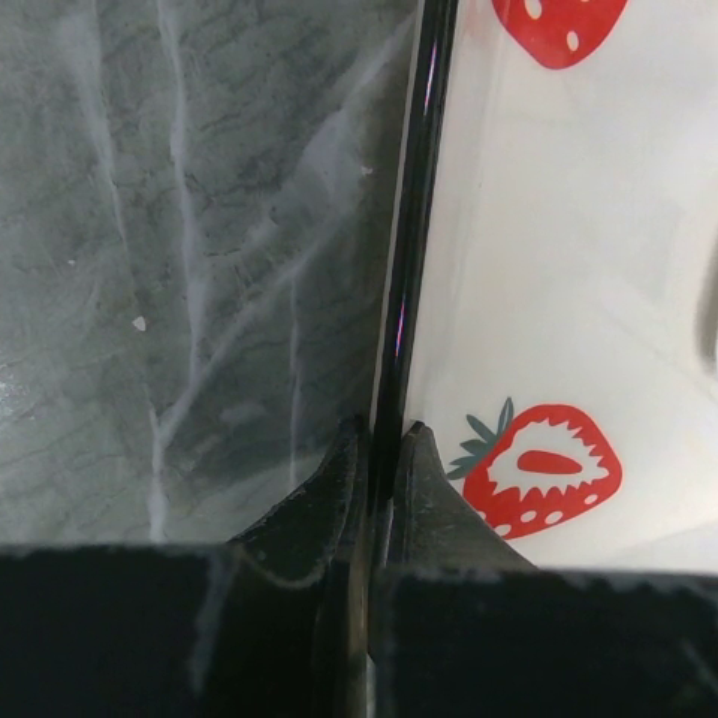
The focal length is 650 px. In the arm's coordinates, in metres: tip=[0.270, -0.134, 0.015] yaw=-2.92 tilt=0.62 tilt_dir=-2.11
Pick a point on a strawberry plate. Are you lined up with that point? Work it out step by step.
Strawberry plate: at (630, 105)
Going straight down, the gripper lands at: (380, 422)
Gap right in the picture ≈ 0.060 m
Gap up in the picture ≈ 0.071 m
Picture right, in the arm's axes = (cos(yaw), sin(yaw)) = (cos(-2.92), sin(-2.92)) = (-0.976, -0.220)
Picture up, in the arm's axes = (-sin(yaw), cos(yaw)) = (0.220, -0.976)
Move = gap right × picture right + gap up × picture up = 0.060 × (-0.976, -0.220) + 0.071 × (0.220, -0.976) = (-0.043, -0.082) m
Target = tip + move = (0.270, -0.134) + (-0.043, -0.082) = (0.227, -0.216) m
Length of the move = √((-0.043)² + (-0.082)²) = 0.093 m
Lined up (within 0.02 m)? 0.093 ≥ 0.02, so no
